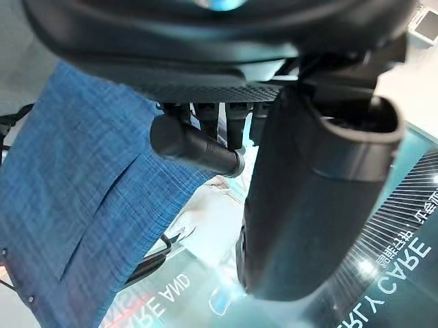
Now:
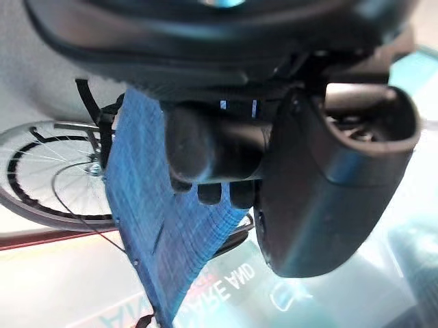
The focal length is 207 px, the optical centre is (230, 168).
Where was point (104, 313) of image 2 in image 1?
out of view
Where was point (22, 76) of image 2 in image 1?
out of view
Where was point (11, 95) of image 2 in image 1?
out of view
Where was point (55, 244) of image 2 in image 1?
out of view
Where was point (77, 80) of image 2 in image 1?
out of view
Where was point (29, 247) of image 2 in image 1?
out of view
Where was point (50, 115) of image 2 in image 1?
out of view
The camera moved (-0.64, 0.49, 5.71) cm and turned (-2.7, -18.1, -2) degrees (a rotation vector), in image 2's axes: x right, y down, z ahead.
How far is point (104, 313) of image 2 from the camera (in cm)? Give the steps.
Same point in image 1: out of view, so can't triangulate
Estimated depth ≈ 91.1 cm
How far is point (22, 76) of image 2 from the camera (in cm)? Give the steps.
Same point in image 1: out of view, so can't triangulate
Estimated depth ≈ 53.5 cm
